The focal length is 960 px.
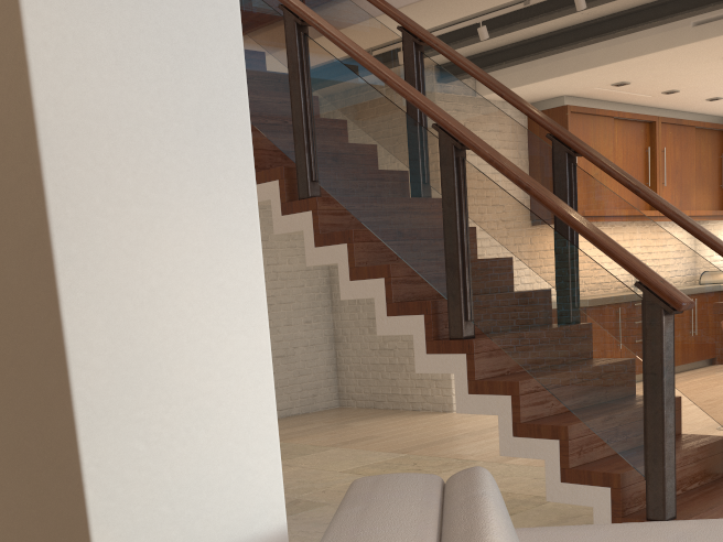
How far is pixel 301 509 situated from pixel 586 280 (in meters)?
2.13

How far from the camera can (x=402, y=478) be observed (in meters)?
2.23

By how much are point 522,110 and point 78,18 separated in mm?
3917

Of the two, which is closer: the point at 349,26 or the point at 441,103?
the point at 441,103

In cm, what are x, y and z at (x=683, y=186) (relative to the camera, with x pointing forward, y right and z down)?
(1111, 355, -89)

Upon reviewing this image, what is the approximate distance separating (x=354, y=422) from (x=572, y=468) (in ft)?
15.4

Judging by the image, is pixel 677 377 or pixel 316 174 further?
pixel 316 174

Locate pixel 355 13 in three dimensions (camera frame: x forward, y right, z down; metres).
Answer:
(6.31, -0.04, -1.52)

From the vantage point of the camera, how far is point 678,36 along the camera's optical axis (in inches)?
312

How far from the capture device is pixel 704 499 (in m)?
4.17

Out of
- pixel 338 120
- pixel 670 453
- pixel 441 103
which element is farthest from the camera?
pixel 441 103

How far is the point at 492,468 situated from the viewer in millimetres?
6039

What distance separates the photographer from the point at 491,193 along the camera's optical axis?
14.7 feet

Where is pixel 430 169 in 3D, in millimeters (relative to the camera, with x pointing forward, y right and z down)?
(4725, 322, -462)

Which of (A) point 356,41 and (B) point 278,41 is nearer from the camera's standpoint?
(B) point 278,41

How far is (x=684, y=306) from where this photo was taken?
3.78 m

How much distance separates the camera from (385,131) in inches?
194

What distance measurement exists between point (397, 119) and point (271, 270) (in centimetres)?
478

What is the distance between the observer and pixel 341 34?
5.14 metres

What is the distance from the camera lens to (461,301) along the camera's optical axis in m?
4.56

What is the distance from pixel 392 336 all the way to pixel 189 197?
7.62 m

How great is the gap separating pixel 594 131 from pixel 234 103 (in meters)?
8.41

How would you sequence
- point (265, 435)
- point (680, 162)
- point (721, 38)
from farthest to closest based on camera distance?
point (680, 162), point (721, 38), point (265, 435)
